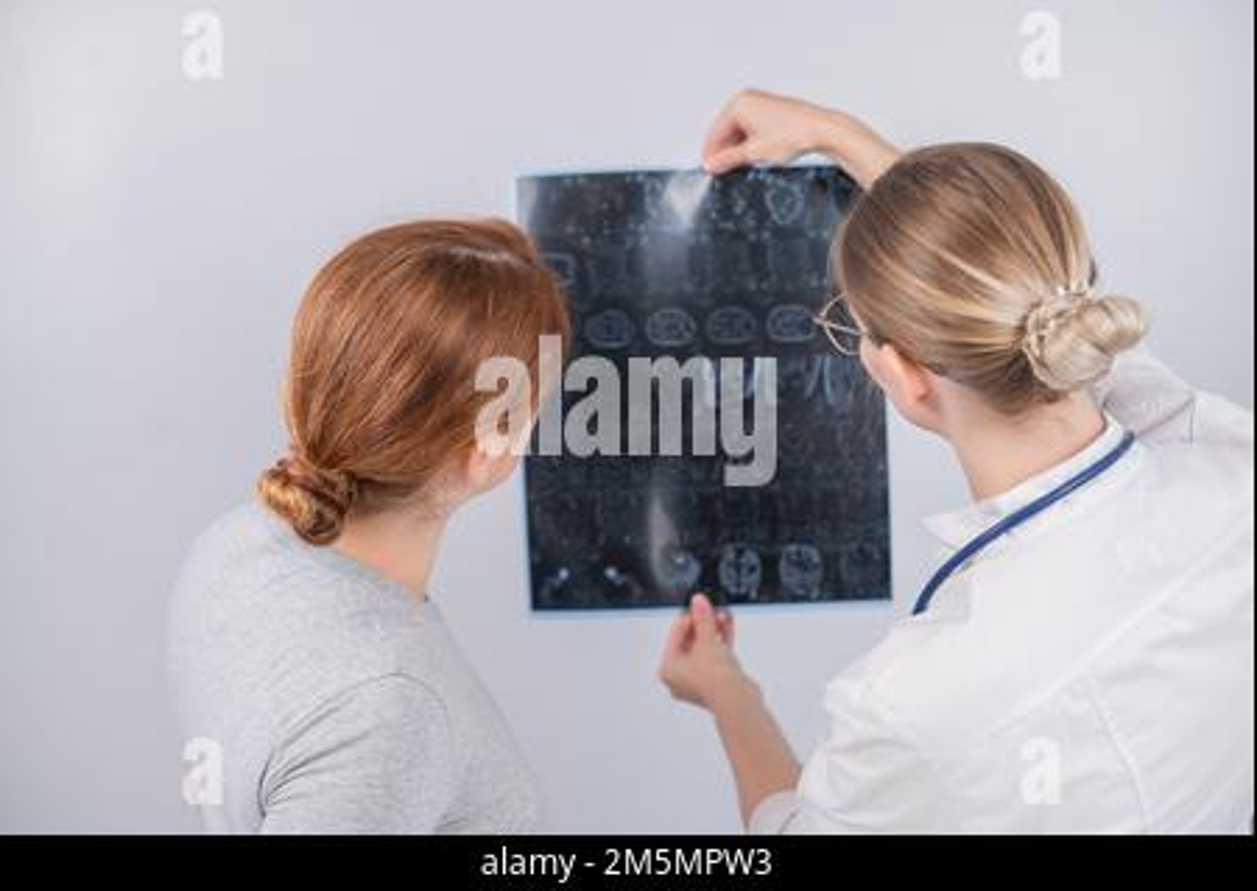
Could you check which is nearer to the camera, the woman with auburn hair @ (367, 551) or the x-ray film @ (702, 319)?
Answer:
the woman with auburn hair
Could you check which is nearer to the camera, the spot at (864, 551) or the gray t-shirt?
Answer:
the gray t-shirt
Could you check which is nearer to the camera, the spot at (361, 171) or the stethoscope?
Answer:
the stethoscope
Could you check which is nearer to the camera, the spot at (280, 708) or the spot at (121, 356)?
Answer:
the spot at (280, 708)
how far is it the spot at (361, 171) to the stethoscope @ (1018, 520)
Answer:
0.67 metres
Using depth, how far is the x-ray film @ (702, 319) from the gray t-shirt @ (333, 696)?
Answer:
0.55 metres
